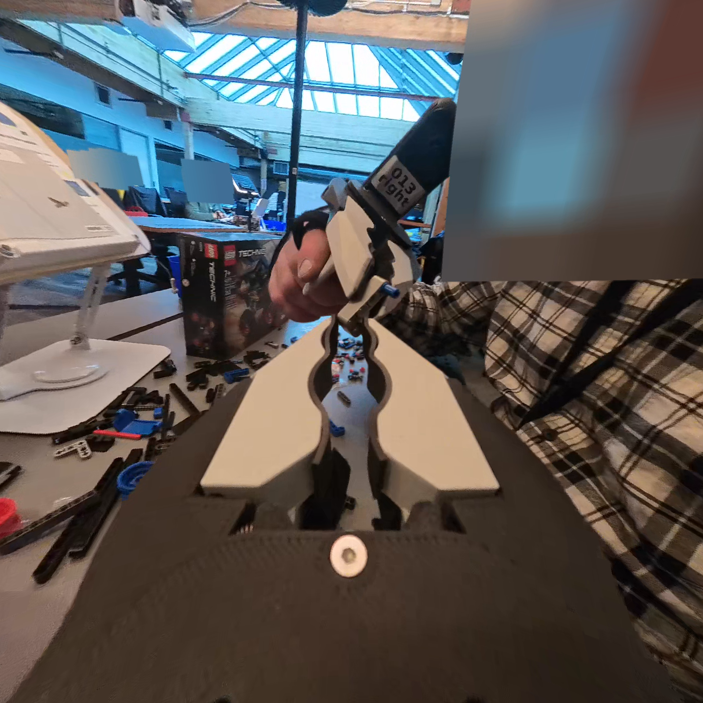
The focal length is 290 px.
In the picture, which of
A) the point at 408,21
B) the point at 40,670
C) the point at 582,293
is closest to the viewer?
the point at 40,670

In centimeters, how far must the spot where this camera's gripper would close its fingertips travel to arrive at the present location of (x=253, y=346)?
44.6

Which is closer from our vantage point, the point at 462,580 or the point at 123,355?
the point at 462,580

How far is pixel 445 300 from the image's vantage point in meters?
0.482

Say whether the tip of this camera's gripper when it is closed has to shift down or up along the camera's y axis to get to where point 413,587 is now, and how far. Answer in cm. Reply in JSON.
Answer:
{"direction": "down", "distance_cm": 5.2}

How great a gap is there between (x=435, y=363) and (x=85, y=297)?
21.98 inches

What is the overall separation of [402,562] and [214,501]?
0.129ft

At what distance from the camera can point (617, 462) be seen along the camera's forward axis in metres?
0.221

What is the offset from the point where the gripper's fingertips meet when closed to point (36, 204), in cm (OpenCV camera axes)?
(-34.1, -14.3, 16.7)

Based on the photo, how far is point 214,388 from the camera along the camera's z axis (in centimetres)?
40.9

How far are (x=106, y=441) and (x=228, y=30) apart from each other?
5278 millimetres

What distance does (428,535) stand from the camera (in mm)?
52

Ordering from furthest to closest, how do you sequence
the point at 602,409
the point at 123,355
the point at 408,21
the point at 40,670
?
the point at 408,21, the point at 123,355, the point at 602,409, the point at 40,670

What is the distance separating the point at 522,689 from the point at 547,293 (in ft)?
1.235

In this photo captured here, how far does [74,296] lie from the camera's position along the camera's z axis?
2.615m

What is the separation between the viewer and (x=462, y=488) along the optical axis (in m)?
0.063

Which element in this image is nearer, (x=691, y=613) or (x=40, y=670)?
(x=40, y=670)

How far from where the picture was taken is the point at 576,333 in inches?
11.24

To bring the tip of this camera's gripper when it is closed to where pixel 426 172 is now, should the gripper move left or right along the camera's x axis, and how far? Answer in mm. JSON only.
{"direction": "right", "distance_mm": 59}

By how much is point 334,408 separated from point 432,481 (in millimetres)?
355

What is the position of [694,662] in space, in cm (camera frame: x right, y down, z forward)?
(21.4, 19.4, 18.4)

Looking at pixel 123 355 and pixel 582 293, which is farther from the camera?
pixel 123 355

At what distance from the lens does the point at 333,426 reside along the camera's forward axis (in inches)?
14.31

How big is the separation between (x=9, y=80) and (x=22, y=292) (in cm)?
465.6

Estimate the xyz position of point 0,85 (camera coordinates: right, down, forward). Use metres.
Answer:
(-5.209, -3.953, 4.383)

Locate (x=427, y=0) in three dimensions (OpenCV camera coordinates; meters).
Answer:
(0.759, -3.523, 2.961)

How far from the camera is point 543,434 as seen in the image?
278 millimetres
